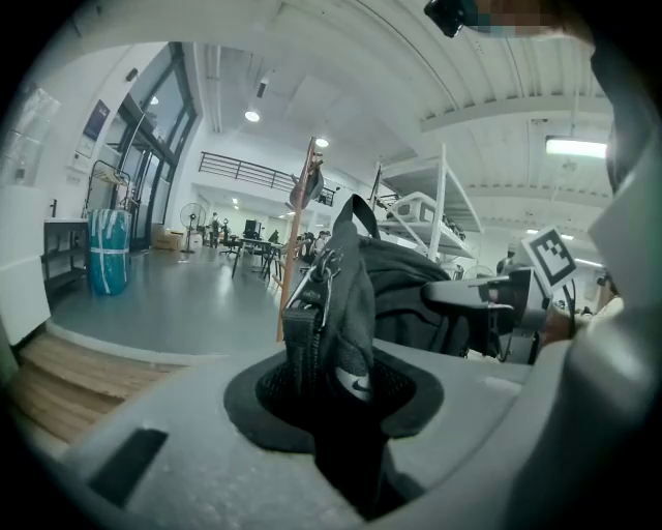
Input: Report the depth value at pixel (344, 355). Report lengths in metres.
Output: 0.072
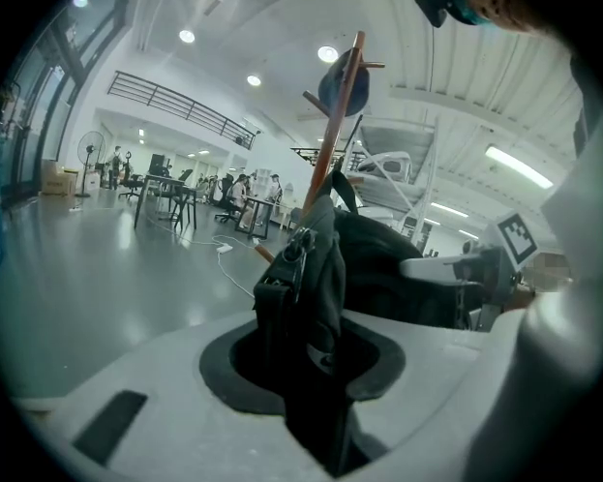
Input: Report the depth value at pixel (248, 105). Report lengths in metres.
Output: 4.366
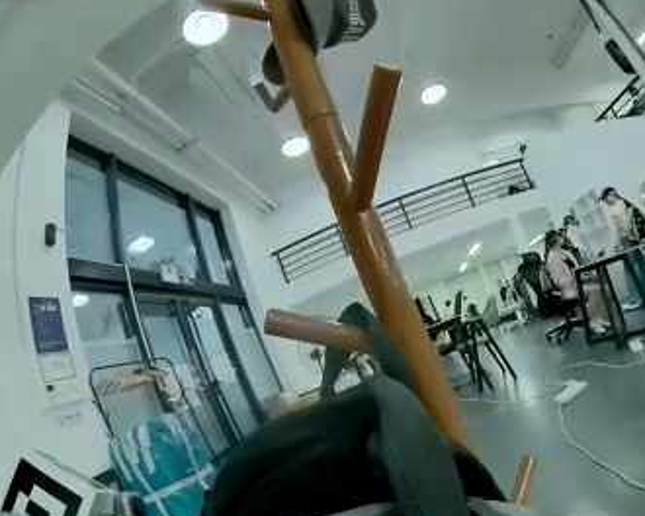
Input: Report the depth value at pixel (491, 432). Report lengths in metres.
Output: 1.305
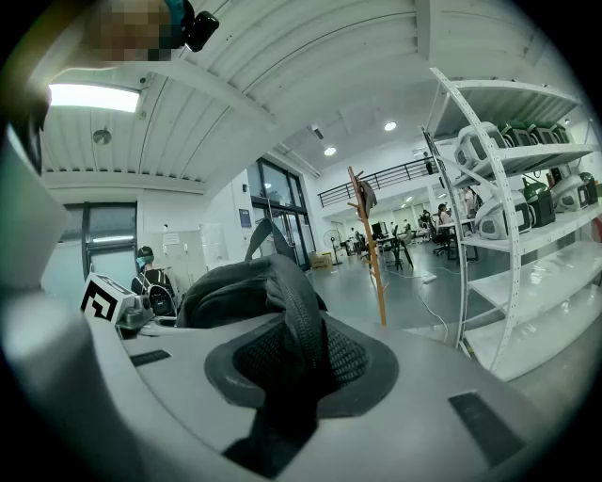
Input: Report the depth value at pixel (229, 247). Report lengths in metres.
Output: 2.736
